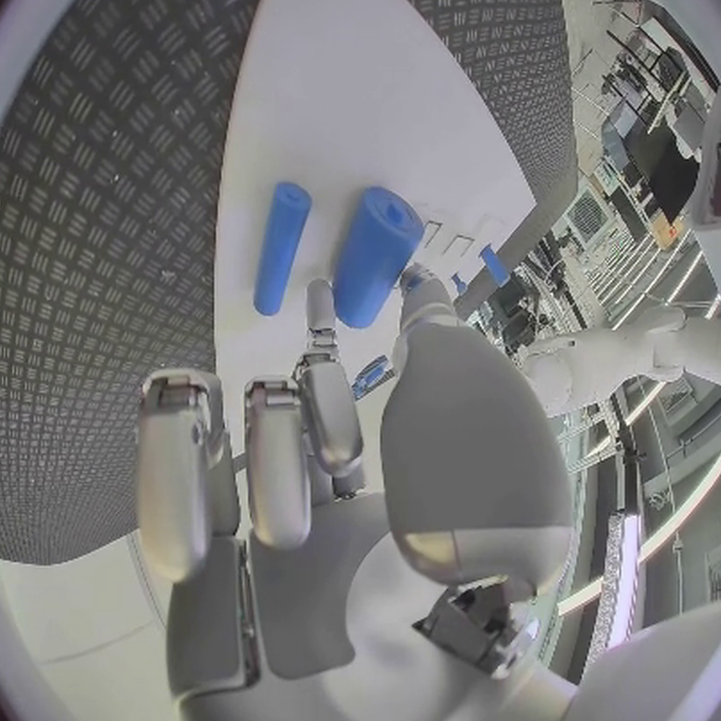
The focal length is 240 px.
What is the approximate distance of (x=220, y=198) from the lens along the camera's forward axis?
0.07m

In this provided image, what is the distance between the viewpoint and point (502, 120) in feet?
0.36

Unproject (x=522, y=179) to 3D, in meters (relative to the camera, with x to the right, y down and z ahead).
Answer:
(0.164, -0.149, 0.185)

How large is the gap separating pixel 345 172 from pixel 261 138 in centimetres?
4.0

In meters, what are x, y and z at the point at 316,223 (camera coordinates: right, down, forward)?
(-0.021, -0.052, 0.107)

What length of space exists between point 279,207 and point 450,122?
0.313 feet

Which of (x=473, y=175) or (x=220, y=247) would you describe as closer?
(x=220, y=247)

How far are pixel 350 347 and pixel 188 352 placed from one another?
0.17 metres

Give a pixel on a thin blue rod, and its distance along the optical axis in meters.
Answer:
[282,243], 0.086 meters

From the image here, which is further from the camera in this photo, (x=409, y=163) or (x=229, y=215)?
(x=409, y=163)

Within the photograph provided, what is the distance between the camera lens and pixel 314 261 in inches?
4.99

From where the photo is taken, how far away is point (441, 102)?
0.08 m

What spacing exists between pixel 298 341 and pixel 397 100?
14.5 centimetres

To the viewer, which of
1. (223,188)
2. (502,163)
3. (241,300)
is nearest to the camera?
(223,188)

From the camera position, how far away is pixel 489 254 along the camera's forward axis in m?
0.25

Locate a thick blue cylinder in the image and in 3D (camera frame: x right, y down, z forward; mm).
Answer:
(377, 254), at (8, -40, 108)

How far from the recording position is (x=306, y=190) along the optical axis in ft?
0.29

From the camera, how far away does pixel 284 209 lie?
7.8 cm

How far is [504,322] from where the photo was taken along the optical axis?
5.072 feet
